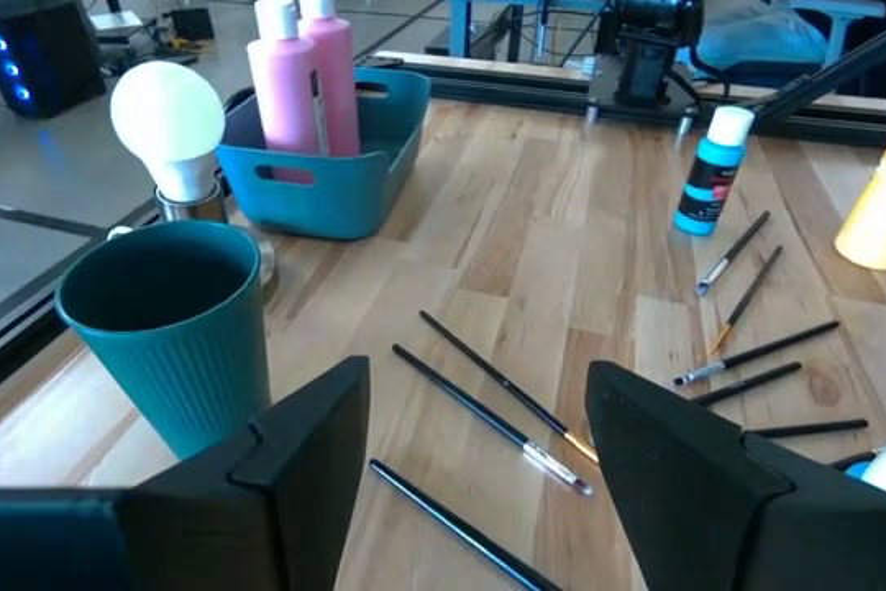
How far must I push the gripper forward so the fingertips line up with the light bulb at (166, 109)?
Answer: 204 mm
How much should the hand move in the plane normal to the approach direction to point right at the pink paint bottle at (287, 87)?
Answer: left 114 mm and up 68 mm
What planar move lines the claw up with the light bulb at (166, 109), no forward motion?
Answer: left 155 mm and up 55 mm
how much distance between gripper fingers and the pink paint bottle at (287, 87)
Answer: 328 mm
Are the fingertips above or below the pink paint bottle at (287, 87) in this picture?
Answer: below
